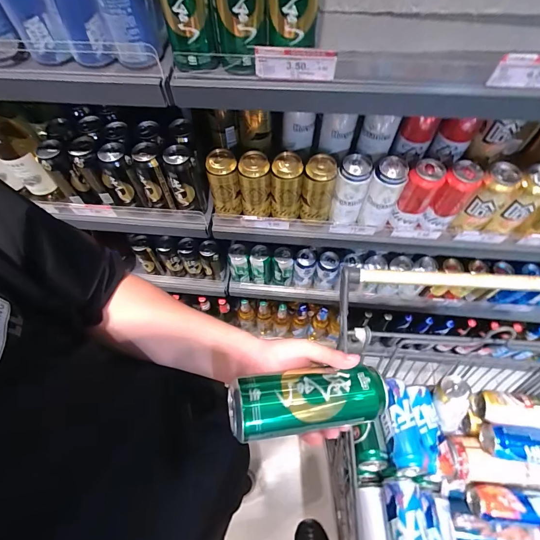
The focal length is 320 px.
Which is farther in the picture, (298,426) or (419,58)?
(419,58)

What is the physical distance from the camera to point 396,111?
18.18 inches

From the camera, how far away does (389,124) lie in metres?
0.645

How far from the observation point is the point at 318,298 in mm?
1073

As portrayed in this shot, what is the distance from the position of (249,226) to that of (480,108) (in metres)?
0.465

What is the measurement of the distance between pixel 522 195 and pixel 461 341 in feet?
2.757

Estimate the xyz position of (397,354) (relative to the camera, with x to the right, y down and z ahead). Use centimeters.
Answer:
(54.4, 36.2, 139.4)

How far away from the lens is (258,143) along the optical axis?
2.200ft

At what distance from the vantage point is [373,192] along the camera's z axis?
647 millimetres

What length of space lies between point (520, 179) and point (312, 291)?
589 millimetres

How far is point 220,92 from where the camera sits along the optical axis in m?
0.457

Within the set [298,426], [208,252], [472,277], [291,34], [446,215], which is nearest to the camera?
[298,426]

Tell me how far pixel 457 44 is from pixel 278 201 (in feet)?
1.228

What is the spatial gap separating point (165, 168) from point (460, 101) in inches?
20.11

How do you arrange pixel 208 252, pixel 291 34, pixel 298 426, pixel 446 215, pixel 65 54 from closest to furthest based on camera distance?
pixel 298 426 → pixel 291 34 → pixel 65 54 → pixel 446 215 → pixel 208 252

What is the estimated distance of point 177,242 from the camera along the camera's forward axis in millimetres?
970

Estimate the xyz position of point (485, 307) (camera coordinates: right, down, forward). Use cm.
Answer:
(67.8, 12.1, 103.6)

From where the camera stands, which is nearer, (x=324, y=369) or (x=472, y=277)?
(x=324, y=369)

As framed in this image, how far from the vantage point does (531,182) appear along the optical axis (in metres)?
0.609

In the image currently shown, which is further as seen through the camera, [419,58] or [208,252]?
[208,252]

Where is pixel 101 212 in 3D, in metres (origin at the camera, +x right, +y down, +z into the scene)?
(-0.407, -0.138, 0.770)

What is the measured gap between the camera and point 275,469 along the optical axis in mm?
1298

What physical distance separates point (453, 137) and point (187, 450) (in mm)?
699
